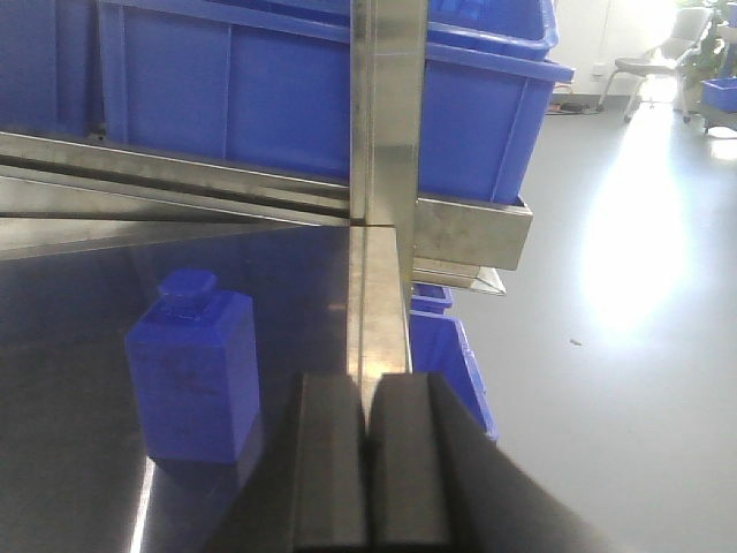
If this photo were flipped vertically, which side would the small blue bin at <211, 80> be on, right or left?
left
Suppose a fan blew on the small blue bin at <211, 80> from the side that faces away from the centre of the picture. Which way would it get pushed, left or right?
right
